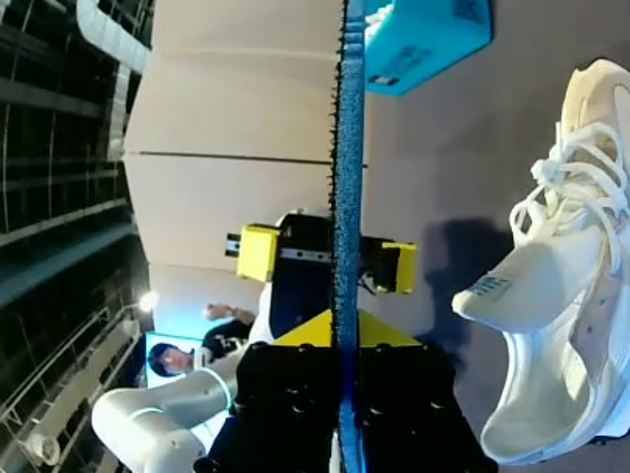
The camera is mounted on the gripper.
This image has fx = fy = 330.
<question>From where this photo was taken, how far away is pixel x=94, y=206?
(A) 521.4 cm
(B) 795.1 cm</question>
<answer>A</answer>
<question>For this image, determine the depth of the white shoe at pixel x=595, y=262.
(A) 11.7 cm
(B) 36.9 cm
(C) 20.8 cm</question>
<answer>A</answer>
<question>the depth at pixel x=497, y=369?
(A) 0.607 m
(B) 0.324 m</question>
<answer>B</answer>
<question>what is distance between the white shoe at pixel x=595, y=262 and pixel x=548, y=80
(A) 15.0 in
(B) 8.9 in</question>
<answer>B</answer>
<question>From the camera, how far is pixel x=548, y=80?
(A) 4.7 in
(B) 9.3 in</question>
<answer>B</answer>
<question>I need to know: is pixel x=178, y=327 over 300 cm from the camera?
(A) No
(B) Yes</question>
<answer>A</answer>
